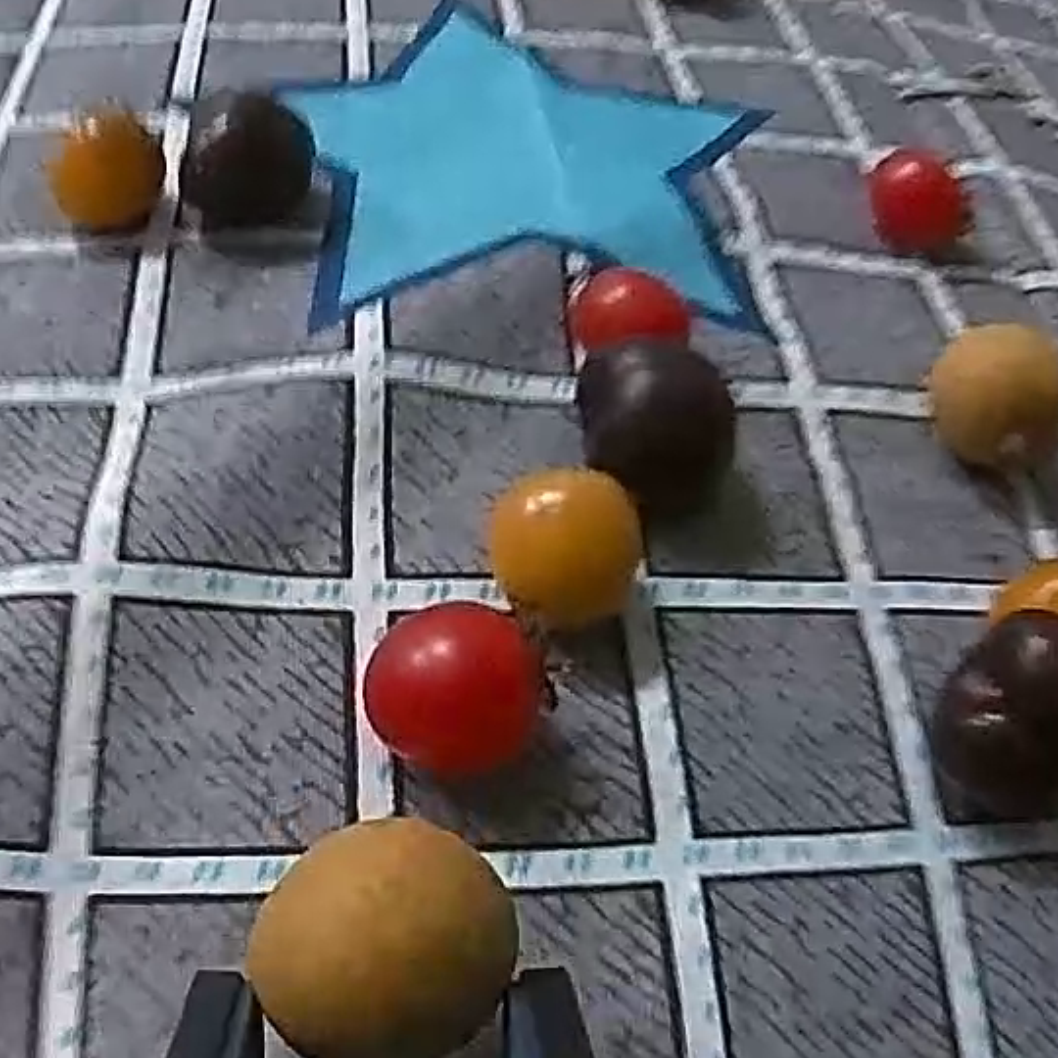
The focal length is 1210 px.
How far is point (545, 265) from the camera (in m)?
0.21
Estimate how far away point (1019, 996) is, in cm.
14.6
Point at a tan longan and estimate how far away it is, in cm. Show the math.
Location: (383, 943)
Opposite edges: (280, 1036), (488, 863)
Size in pixels = sqrt((488 - 280)^2 + (1036 - 863)^2) = 271 px
Actual size: about 2.7 cm
Depth = focal length * actual size / size in pixels = 1210 * 2.7 / 271 = 12.1 cm
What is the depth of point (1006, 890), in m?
0.15
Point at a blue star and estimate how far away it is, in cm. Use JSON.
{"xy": [516, 157], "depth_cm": 23.4}
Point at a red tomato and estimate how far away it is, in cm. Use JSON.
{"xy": [453, 690], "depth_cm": 14.7}
